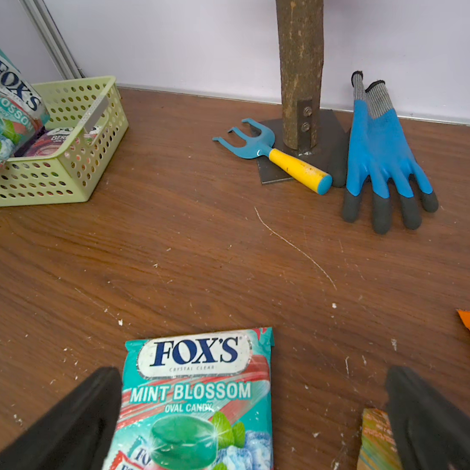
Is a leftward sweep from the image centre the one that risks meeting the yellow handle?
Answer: no
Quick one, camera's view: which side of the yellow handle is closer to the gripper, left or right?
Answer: left
